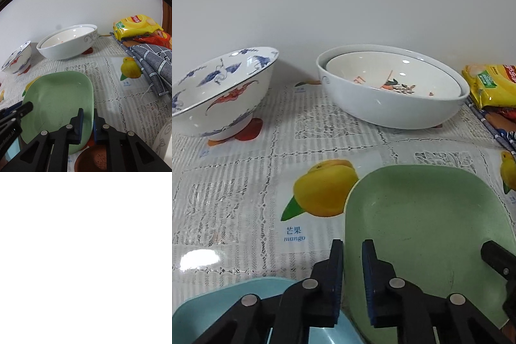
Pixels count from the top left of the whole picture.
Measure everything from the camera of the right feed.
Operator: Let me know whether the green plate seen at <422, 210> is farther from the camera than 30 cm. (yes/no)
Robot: No.
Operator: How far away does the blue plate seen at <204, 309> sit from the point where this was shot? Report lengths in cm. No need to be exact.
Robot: 9 cm.
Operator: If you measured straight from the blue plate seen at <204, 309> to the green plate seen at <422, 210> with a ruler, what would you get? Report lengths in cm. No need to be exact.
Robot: 19 cm.
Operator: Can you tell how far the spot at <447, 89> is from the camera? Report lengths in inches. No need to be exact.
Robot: 9 in.
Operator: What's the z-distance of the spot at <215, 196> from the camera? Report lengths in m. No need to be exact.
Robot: 0.17 m.
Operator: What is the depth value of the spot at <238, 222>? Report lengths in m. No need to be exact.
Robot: 0.15 m.
